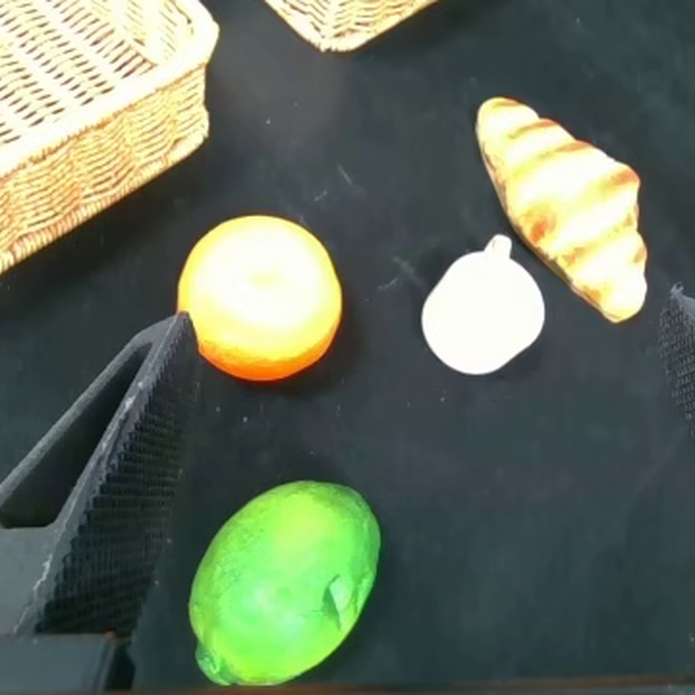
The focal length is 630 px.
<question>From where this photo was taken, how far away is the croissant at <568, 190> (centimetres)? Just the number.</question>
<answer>34.8</answer>
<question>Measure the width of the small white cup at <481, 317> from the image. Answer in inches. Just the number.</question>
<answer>2.4</answer>
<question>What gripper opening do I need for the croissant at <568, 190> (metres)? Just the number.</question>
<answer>0.066</answer>
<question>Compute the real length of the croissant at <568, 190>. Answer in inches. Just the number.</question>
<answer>5.6</answer>
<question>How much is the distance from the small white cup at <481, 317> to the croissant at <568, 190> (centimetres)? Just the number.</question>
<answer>10.2</answer>
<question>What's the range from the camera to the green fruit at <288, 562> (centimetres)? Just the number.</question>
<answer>22.0</answer>
